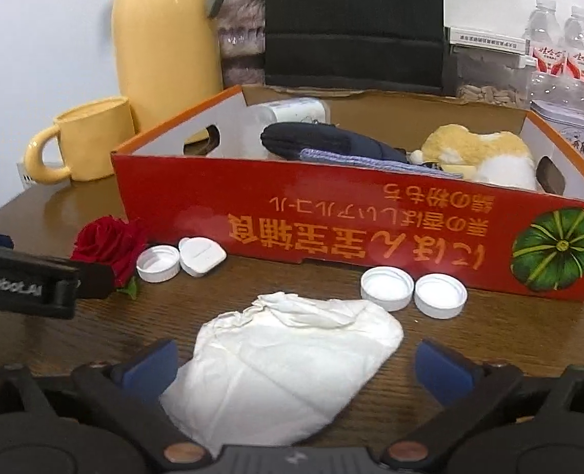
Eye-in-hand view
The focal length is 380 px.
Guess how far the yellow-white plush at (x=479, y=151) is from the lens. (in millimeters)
284 mm
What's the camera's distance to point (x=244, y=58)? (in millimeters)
539 mm
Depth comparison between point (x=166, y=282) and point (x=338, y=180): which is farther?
point (x=166, y=282)
